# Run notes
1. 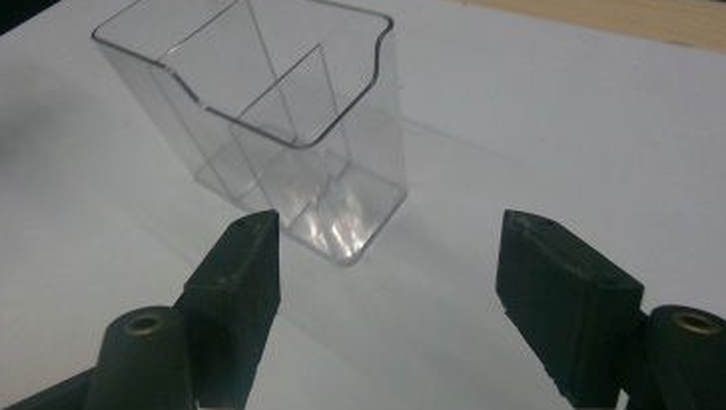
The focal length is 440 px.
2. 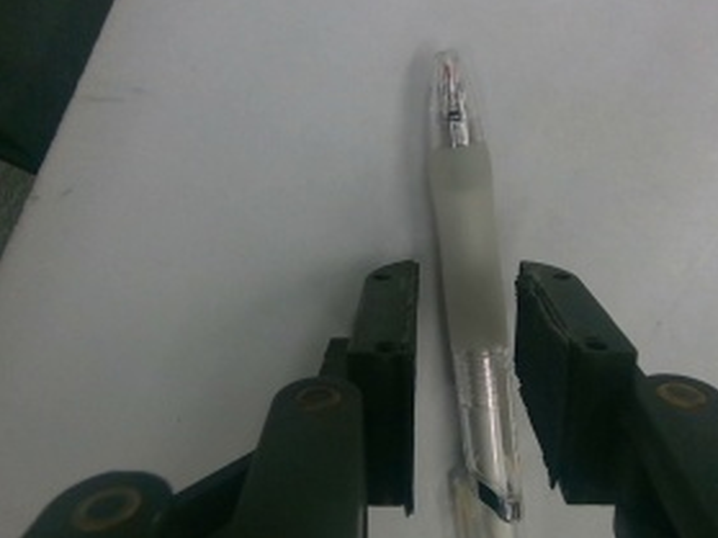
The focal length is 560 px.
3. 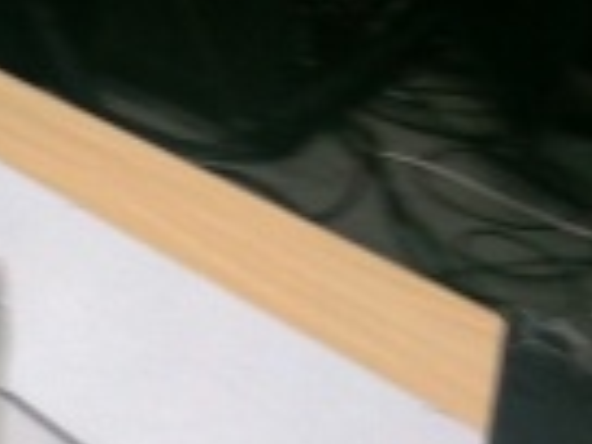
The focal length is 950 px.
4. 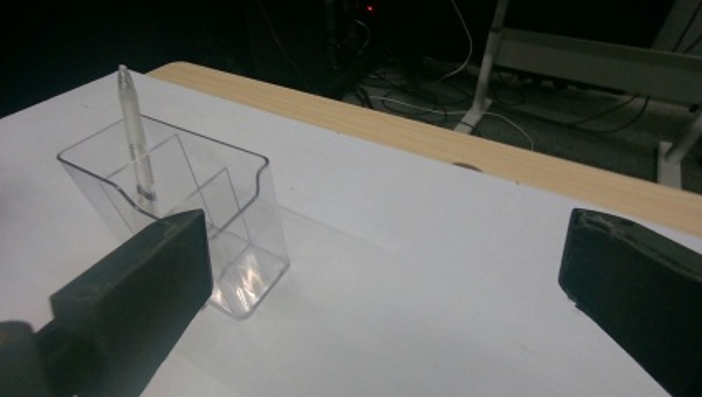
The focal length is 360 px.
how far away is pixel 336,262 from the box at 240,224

~10.0 centimetres

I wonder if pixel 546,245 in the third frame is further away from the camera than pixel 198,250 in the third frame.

yes

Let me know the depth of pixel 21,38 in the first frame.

Approximately 42.6 centimetres.

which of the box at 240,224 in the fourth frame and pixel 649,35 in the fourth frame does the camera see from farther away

Pixel 649,35 in the fourth frame lies farther out.

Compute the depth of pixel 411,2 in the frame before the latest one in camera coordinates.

It's 199.9 centimetres away.

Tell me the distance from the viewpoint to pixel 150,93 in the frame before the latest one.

I'd estimate 165.6 centimetres.

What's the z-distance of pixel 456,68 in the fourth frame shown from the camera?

I'd say 191.4 centimetres.

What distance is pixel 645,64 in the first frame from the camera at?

It's 27.3 centimetres away.

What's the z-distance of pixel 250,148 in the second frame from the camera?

12.4 centimetres or so.

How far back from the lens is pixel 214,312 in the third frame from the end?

Approximately 13.4 centimetres.

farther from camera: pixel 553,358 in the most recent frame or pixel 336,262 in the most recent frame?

The more distant is pixel 336,262 in the most recent frame.

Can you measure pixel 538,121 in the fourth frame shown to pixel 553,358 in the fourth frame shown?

Just about 157.5 centimetres.

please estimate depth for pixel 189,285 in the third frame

The depth is 43.3 centimetres.

